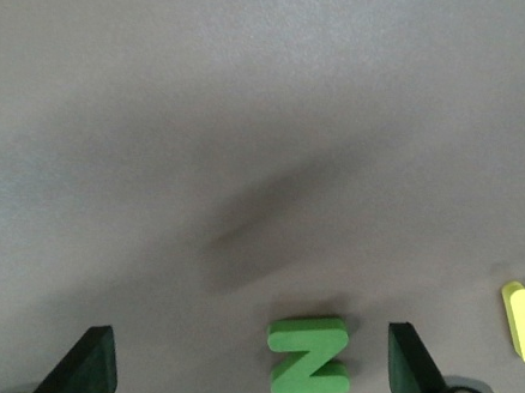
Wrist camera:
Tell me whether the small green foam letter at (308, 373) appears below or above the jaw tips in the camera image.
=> In the camera image, the small green foam letter at (308, 373) is below the jaw tips.
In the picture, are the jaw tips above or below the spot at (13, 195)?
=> In the picture, the jaw tips are below the spot at (13, 195).
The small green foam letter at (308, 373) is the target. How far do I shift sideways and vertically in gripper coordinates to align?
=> It's 0.021 metres right and 0.027 metres down in the gripper's frame.
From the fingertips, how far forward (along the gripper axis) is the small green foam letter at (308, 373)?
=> Estimated 0.017 metres.
